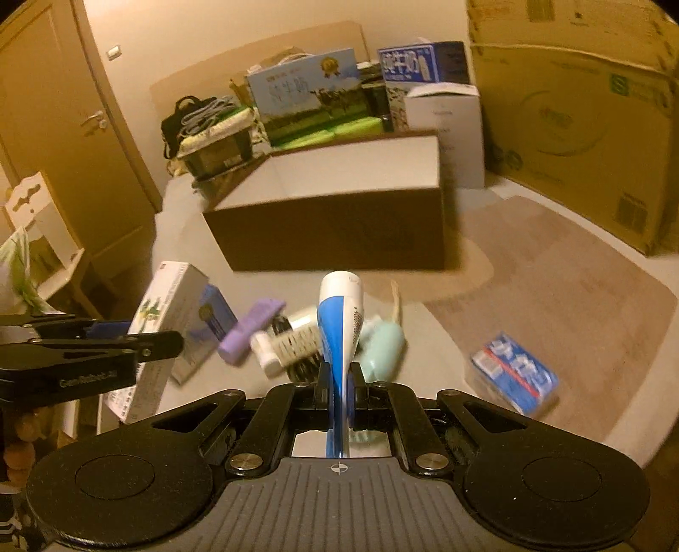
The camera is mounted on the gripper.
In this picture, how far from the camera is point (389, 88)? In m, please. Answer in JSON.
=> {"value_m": 0.683}
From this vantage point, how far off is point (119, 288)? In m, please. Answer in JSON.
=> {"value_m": 1.626}
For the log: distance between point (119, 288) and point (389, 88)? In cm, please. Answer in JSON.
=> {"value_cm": 182.6}
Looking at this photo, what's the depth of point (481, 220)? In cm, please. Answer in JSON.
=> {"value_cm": 46.1}
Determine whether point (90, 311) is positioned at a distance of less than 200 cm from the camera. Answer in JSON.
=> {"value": true}
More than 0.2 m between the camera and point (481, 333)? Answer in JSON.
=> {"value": true}
